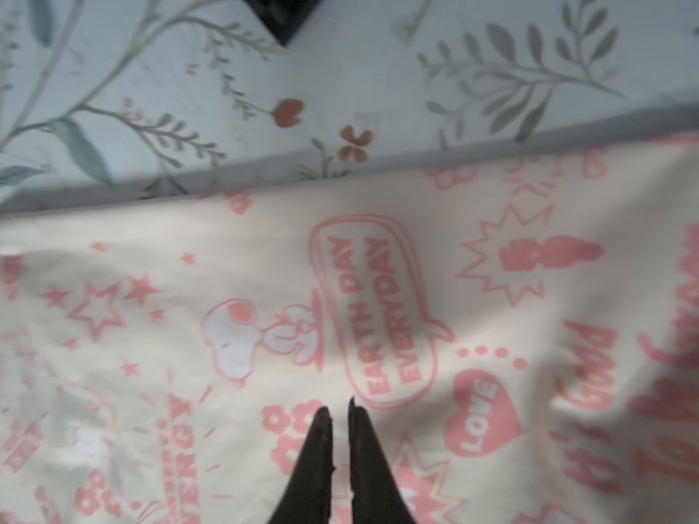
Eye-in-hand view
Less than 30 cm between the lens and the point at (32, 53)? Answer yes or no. yes
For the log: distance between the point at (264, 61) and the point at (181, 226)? around 6.7 cm
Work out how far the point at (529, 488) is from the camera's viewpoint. around 11.2 cm
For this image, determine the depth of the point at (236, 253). around 11.9 cm
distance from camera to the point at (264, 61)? around 10.7 cm
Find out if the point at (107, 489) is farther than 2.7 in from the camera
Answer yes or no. yes
